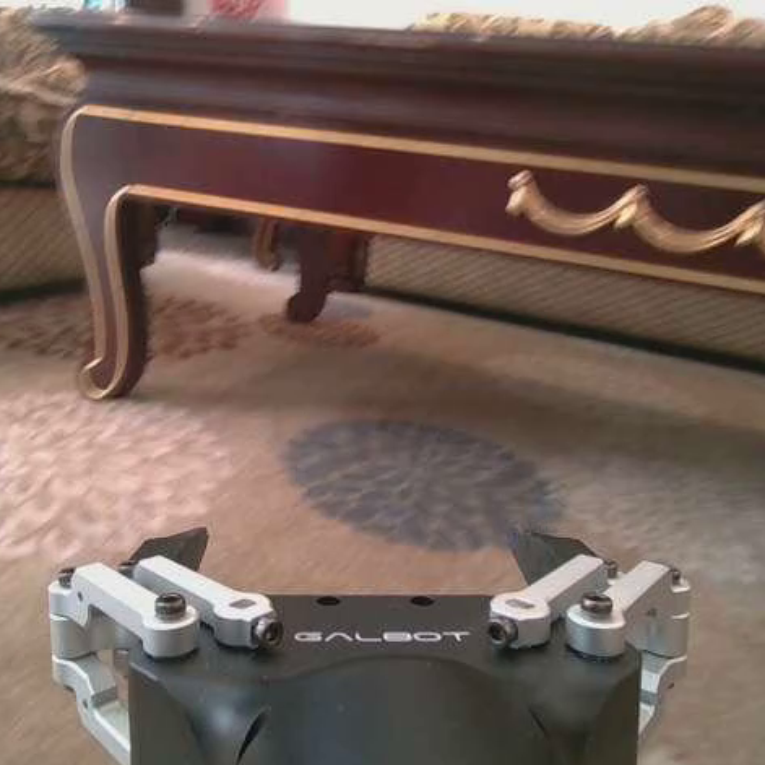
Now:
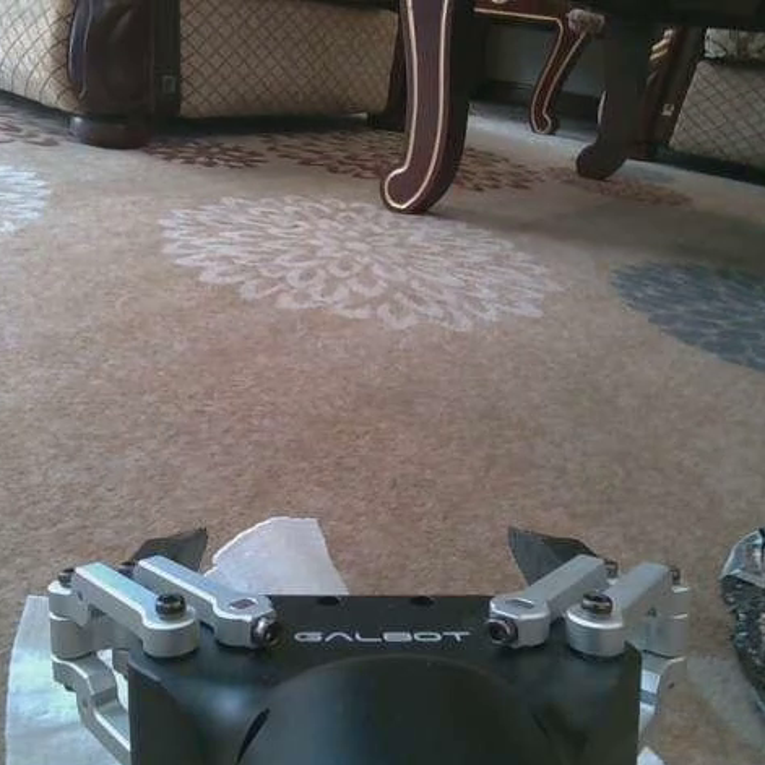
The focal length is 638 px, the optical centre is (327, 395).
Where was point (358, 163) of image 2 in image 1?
[72, 337]
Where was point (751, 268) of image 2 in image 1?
[407, 413]
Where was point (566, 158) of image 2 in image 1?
[279, 301]
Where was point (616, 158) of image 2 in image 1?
[315, 305]
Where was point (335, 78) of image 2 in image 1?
[47, 251]
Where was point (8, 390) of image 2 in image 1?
out of view
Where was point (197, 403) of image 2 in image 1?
out of view
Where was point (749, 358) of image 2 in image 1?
[377, 522]
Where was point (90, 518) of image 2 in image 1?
out of view
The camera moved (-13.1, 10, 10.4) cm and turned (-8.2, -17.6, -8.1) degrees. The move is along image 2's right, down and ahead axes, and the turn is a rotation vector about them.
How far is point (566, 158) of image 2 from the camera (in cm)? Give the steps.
In image 1: (279, 301)
Lens distortion: small
Corrected for the turn = (279, 301) rotated by (8.2, 17.6, 8.1) degrees = (501, 209)
Parallax in x = 501 - 566 = -65 px
Pixels from centre = 501 - 327 = 174 px
Depth = (focal length × move right - pixels from centre × move ahead) / parallax = (638 × (-13.1) - 174 × 10.4) / (-65) = (-8357.8 - 1809.6) / (-65) = -10167.4 / (-65) = 156.4 cm
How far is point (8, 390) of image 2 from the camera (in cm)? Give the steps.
In image 1: out of view, so can't triangulate
Depth ≈ 39.5 cm
